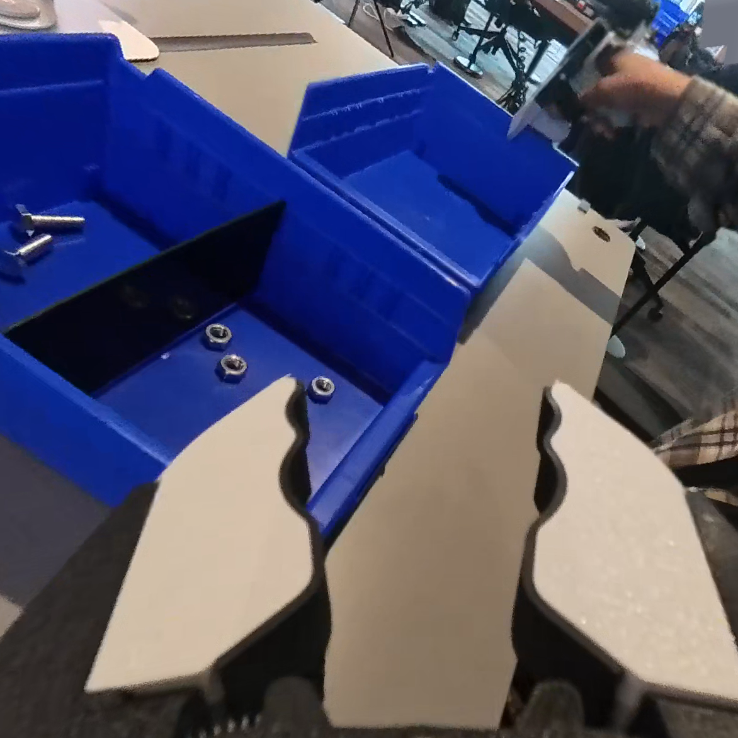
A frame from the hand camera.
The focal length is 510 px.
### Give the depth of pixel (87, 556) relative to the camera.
7.9 centimetres or so.

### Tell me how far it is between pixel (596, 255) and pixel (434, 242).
About 31.8 centimetres apart.

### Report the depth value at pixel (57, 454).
Around 24.5 centimetres.

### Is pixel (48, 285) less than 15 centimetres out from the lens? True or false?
false

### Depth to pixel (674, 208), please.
208.9 centimetres, roughly.

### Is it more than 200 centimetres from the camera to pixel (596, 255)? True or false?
false

